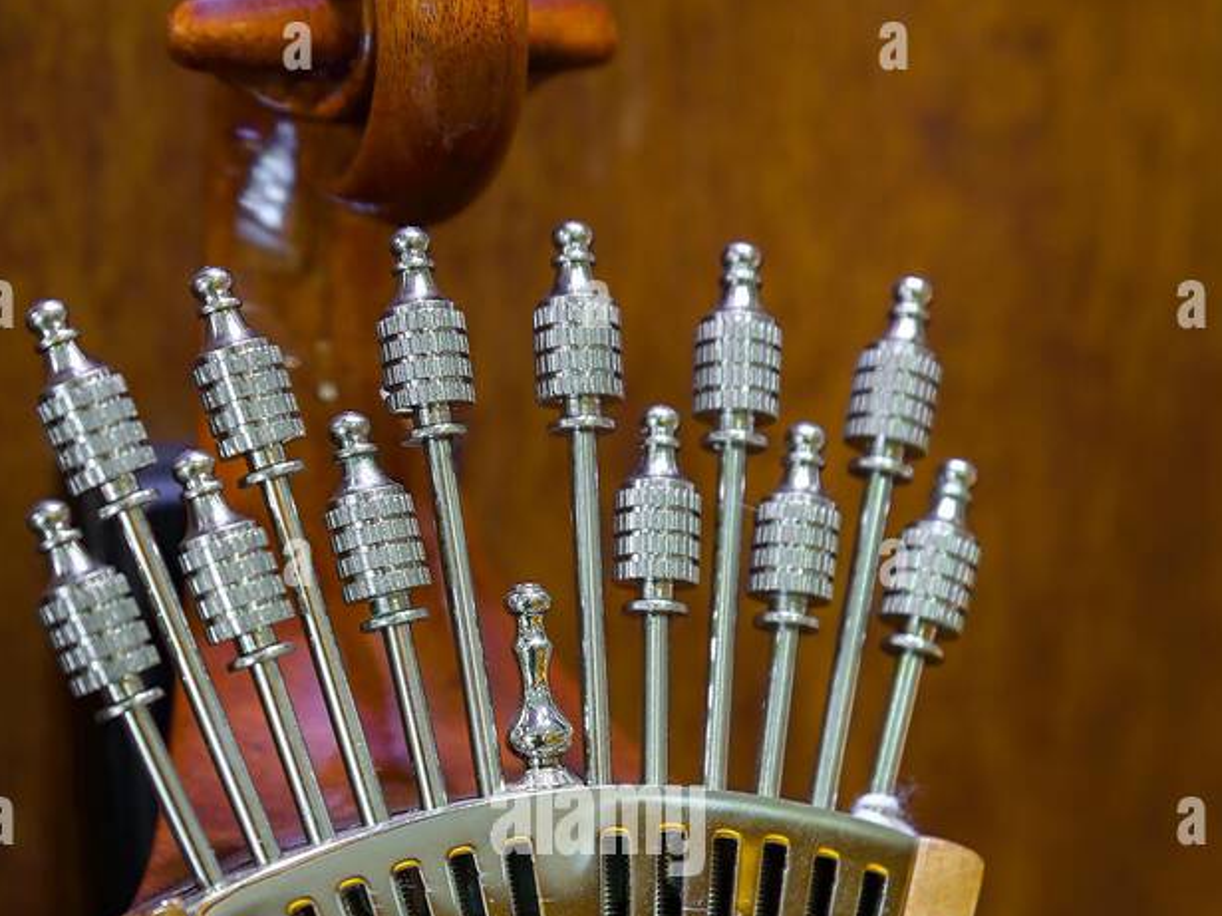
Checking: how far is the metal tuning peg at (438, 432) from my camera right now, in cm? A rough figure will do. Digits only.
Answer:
46
